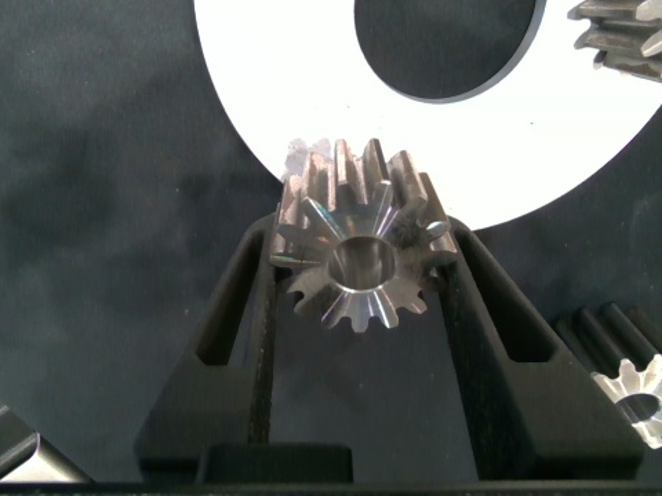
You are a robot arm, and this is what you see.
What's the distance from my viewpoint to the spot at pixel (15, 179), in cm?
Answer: In camera coordinates, the spot at pixel (15, 179) has a depth of 15.2 centimetres.
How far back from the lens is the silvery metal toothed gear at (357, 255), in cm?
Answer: From the lens, the silvery metal toothed gear at (357, 255) is about 10.4 centimetres away.
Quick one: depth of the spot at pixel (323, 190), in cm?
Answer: Relative to the camera, the spot at pixel (323, 190) sits at a depth of 10.1 centimetres.
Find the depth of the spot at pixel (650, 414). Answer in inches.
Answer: In this image, the depth of the spot at pixel (650, 414) is roughly 6.4 inches.
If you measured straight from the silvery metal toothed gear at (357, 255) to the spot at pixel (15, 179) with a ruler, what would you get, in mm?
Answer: The distance separating the silvery metal toothed gear at (357, 255) and the spot at pixel (15, 179) is roughly 129 millimetres.
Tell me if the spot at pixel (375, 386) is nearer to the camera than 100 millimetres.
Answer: no
